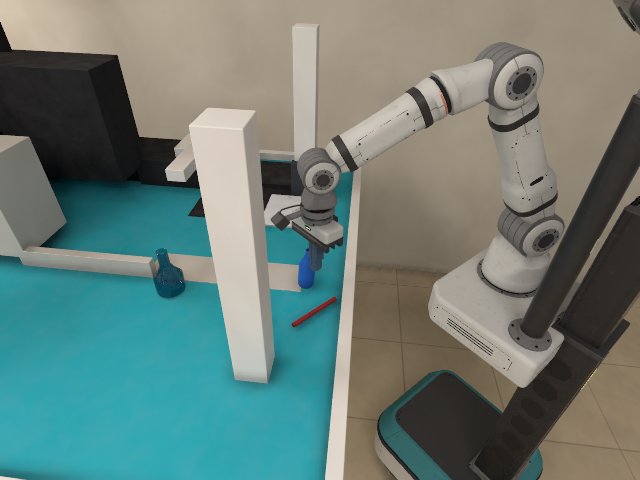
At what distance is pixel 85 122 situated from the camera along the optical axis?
1.184 m

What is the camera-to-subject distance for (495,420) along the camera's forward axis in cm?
147.0

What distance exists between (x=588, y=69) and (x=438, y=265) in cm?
127.9

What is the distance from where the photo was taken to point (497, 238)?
102.2cm

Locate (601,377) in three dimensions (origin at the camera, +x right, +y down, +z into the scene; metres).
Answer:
(1.402, 0.685, 1.944)

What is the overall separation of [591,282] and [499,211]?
59.41 inches

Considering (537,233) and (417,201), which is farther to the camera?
(417,201)

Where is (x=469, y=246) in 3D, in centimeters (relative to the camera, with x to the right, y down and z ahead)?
(91.8, 4.0, 239.6)

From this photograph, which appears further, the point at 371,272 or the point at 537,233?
the point at 371,272

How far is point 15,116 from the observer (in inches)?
47.16

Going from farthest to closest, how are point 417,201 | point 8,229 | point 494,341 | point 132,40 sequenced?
point 417,201, point 132,40, point 8,229, point 494,341

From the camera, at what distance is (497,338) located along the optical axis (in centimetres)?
87.4

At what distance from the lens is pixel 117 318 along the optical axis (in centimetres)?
93.2

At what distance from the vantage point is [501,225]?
0.960 meters

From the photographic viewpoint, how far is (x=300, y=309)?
969mm

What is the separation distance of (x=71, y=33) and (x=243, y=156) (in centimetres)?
201.3

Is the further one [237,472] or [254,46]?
[254,46]

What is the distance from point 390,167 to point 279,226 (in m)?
1.543

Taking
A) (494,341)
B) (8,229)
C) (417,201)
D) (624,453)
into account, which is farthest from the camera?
(417,201)

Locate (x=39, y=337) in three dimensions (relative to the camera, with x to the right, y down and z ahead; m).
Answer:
(-0.634, 0.220, 0.883)

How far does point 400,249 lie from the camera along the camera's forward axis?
246.8 cm

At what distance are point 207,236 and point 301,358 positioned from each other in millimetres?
536

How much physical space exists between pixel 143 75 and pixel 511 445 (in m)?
2.226
